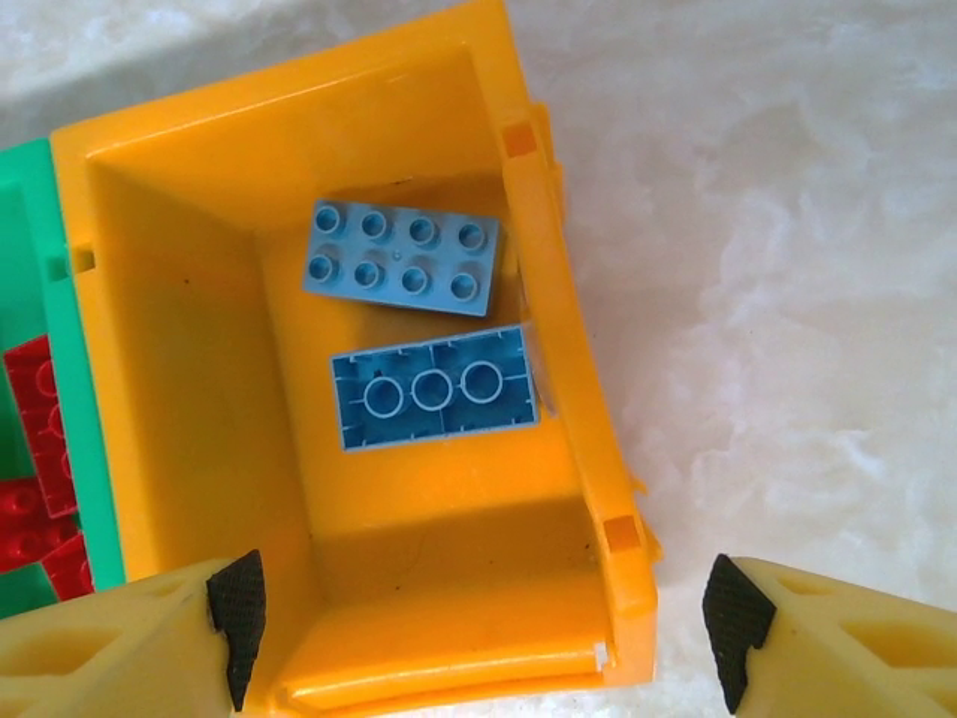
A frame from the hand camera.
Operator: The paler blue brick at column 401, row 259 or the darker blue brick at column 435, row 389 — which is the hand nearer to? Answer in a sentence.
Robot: Go with the darker blue brick.
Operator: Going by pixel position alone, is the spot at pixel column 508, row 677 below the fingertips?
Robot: Yes.
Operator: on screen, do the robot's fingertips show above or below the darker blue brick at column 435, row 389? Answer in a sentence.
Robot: The robot's fingertips appear below the darker blue brick at column 435, row 389 in the photo.
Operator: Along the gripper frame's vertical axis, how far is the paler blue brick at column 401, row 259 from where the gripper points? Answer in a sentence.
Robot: The gripper should go 0.020 m up.
